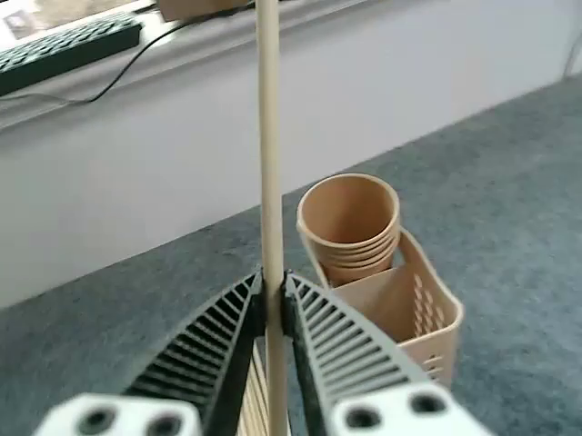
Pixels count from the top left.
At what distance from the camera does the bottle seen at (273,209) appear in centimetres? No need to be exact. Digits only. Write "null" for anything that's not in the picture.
null
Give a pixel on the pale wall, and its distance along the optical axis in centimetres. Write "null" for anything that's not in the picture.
(163,163), 58 cm
